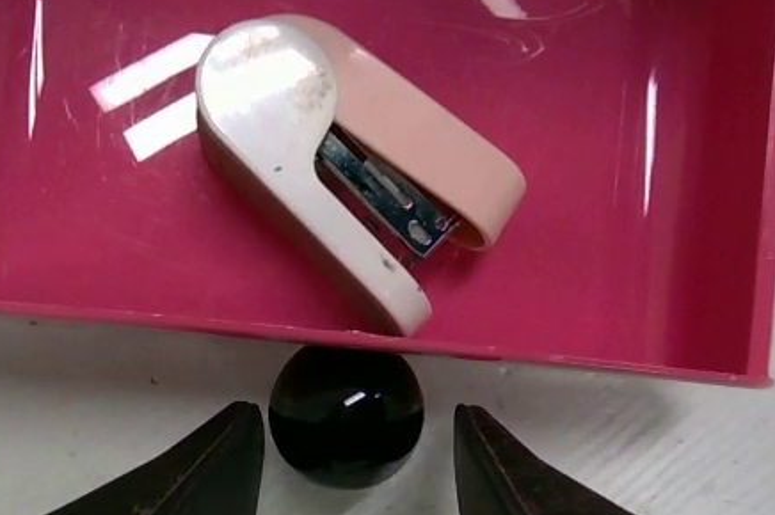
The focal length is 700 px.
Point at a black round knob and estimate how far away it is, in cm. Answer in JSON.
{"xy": [349, 414], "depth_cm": 12.8}
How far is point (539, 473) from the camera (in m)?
0.101
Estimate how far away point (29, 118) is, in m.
0.143
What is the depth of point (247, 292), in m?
0.154
